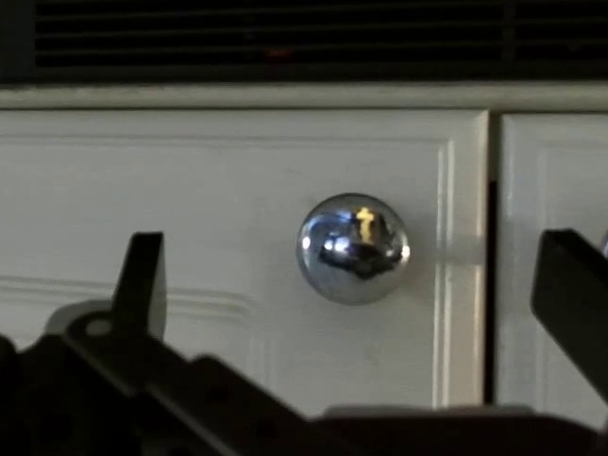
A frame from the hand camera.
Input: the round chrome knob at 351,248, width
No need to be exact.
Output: That'd be about 0.03 metres.
